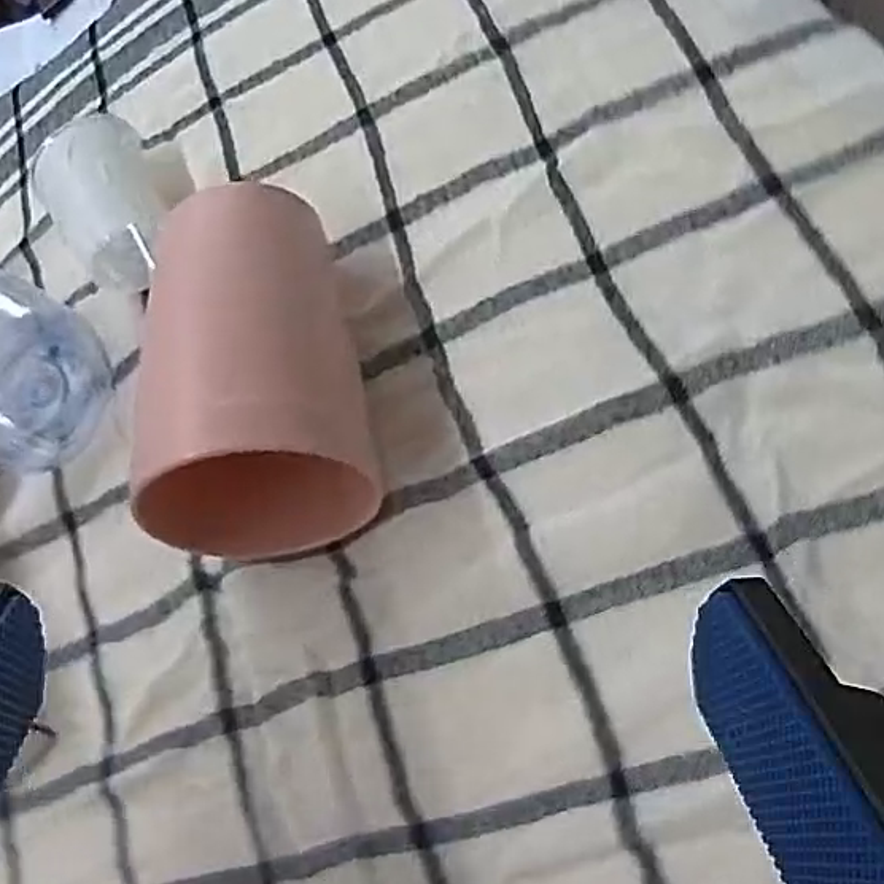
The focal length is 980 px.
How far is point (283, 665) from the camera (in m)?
0.291
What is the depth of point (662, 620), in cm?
24.0
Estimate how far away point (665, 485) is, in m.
0.256
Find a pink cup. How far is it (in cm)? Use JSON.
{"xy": [252, 428], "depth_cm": 25.4}
